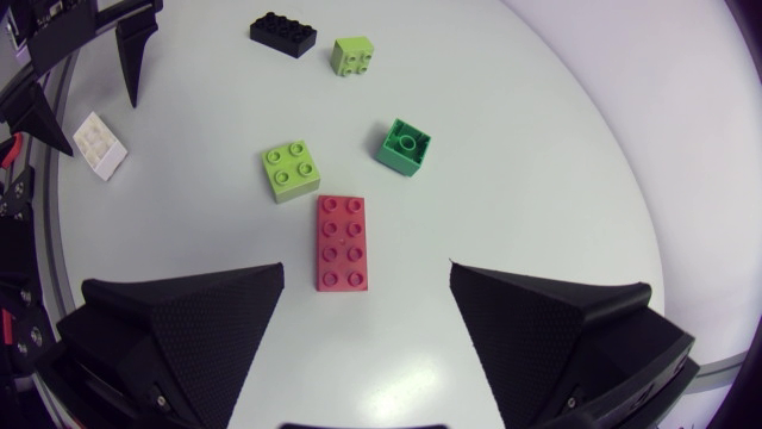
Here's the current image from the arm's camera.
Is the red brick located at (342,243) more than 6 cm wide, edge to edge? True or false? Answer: false
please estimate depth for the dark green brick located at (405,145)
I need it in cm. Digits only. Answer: 20.6
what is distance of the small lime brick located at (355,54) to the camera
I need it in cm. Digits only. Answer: 21.2
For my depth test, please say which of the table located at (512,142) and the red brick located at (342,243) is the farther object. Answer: table
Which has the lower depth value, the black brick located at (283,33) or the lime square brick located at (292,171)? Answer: lime square brick
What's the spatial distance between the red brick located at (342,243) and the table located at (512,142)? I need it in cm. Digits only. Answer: 22.1
